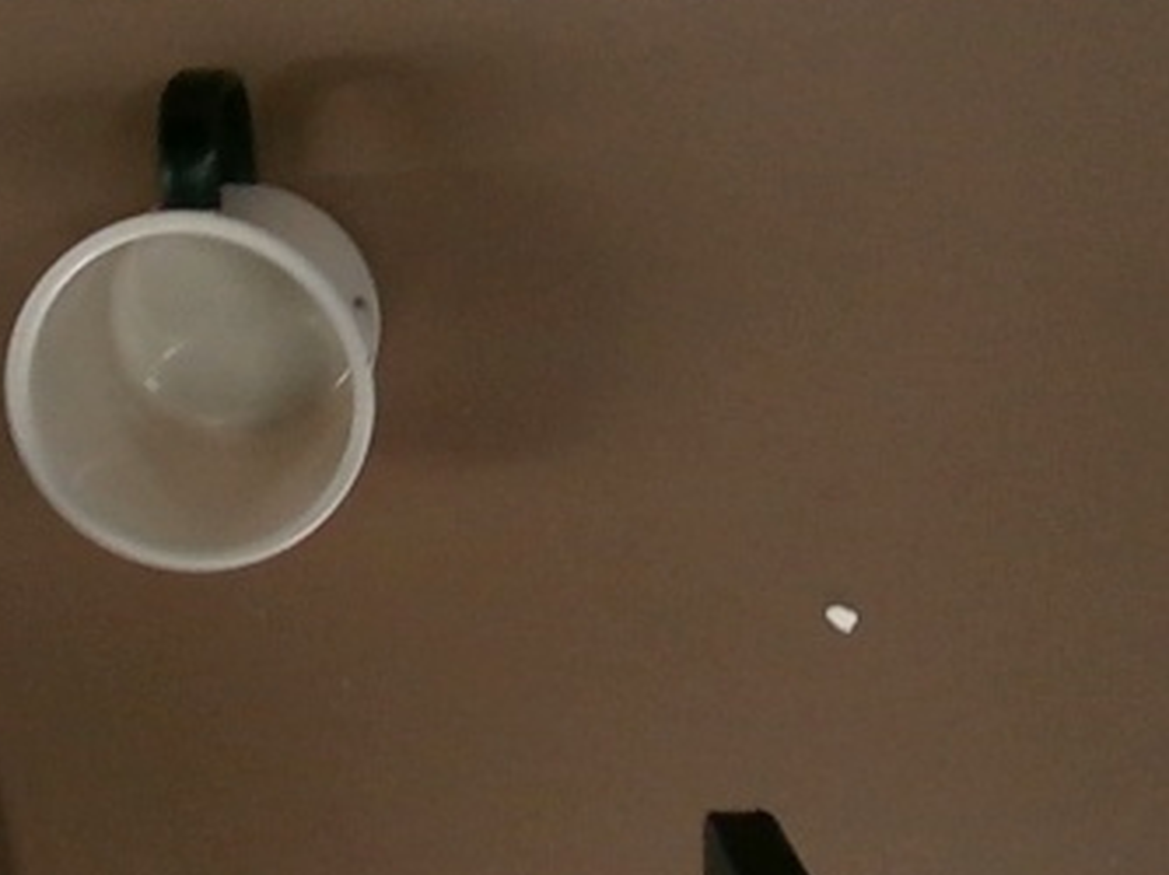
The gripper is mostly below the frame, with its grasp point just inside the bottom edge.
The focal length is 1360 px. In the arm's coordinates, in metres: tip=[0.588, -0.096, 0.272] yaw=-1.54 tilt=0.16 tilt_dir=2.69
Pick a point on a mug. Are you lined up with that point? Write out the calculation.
Mug: pixel (194, 355)
Going straight down, the gripper lands at: (421, 313)
Offset right in the image ≈ -0.071 m
Offset up in the image ≈ -0.014 m
Image right, in the arm's axes = (cos(yaw), sin(yaw)) = (cos(-1.54), sin(-1.54)) = (0.031, -1.000)
Image up, in the arm's axes = (-sin(yaw), cos(yaw)) = (1.000, 0.031)
Move = offset right × image right + offset up × image up = -0.071 × (0.031, -1.000) + (-0.014) × (1.000, 0.031) = (-0.016, 0.071) m
Goal = tip + move = (0.588, -0.096) + (-0.016, 0.071) = (0.572, -0.025) m
Length of the move = √((-0.016)² + 0.071²) = 0.073 m
Lined up (within 0.02 m)? 0.073 ≥ 0.02, so no
